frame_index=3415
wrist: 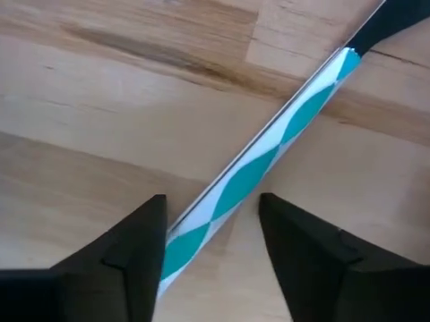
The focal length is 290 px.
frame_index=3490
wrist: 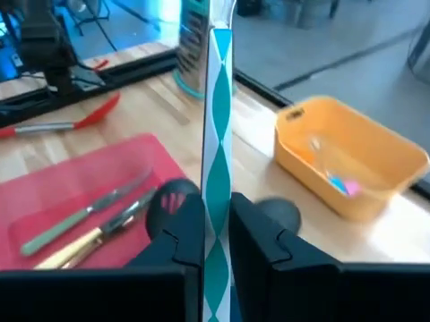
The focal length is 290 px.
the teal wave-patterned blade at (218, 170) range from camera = 3.8 inches.
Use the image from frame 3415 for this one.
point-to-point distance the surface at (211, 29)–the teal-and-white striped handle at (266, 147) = 1.5 inches.
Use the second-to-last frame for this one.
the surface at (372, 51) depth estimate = 3.4 inches.
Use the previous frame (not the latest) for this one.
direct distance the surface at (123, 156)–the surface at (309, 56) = 2.5 inches.
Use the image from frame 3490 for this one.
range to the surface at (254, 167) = 20.1 inches.
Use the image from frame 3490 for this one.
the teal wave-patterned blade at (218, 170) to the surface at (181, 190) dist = 10.2 inches.
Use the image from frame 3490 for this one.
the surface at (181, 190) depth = 13.8 inches.
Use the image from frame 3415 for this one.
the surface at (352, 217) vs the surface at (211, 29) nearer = The surface at (211, 29).
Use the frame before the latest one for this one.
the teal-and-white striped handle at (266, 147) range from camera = 3.7 inches.
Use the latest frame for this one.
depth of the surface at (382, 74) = 100.9 inches.
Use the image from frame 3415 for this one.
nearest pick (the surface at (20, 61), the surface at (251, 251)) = The surface at (20, 61).
